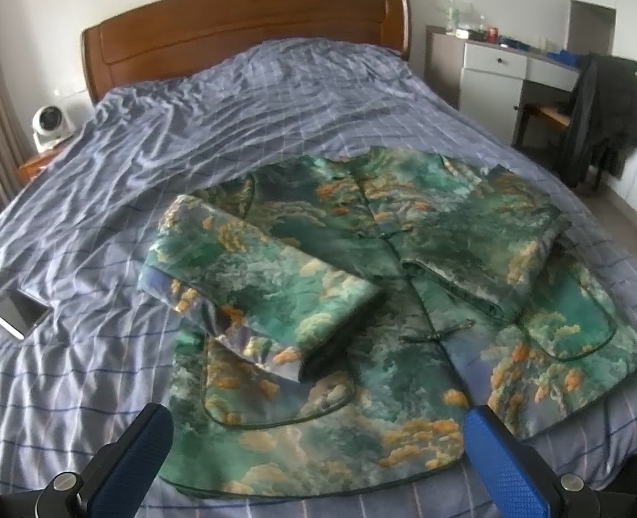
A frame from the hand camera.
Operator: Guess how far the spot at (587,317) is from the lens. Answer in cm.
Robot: 33.3 cm
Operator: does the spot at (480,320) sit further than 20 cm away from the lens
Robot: yes
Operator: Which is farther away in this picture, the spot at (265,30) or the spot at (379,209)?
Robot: the spot at (265,30)
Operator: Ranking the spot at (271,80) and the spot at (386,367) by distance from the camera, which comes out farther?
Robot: the spot at (271,80)
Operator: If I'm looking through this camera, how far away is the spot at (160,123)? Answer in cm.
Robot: 114.4 cm
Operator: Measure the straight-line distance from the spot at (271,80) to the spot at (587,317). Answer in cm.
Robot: 144.9 cm
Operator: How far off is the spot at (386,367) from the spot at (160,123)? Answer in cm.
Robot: 122.5 cm
